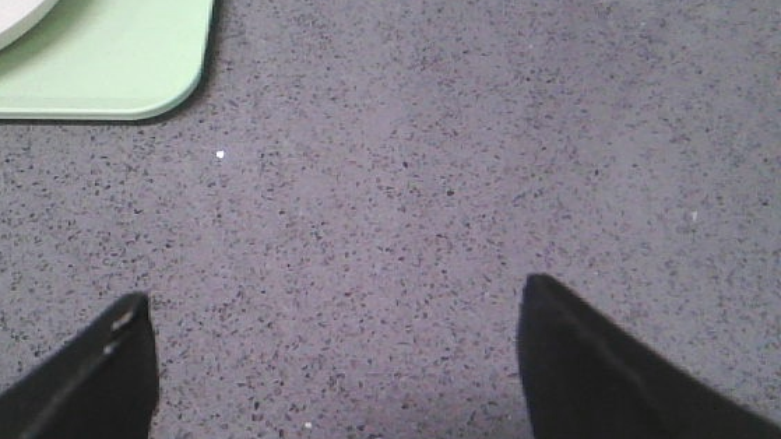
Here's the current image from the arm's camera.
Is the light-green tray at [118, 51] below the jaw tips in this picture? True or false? false
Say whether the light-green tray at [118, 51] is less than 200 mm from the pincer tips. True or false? false
